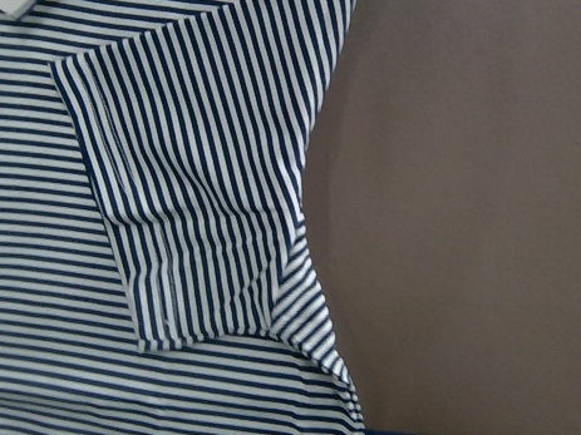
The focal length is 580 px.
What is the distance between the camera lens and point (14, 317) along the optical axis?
12.70 inches

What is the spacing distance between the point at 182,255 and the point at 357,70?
133 mm

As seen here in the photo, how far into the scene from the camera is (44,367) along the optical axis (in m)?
0.321

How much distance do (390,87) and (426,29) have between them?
34mm

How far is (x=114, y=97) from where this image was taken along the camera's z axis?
12.20 inches

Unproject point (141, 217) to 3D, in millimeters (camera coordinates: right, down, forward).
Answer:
(-78, 0, 306)

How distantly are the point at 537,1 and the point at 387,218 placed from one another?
13.2 cm

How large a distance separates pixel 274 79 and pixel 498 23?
0.117 metres

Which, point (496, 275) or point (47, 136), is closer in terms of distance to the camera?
point (496, 275)

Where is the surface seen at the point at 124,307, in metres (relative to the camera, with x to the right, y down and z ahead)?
(-0.088, 0.048, 0.315)

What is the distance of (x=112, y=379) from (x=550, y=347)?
0.749 ft

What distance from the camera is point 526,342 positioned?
11.47 inches

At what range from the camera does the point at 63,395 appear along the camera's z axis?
0.319 meters

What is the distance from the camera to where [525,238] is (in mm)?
289

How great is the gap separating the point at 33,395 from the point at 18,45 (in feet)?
0.621

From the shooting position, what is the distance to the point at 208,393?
0.310 m

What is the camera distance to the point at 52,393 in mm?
320

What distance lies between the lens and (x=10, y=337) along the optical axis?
1.060 feet

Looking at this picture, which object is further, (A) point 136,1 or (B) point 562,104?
(A) point 136,1

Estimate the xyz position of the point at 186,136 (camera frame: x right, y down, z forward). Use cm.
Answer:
(-5.4, -4.3, 30.3)
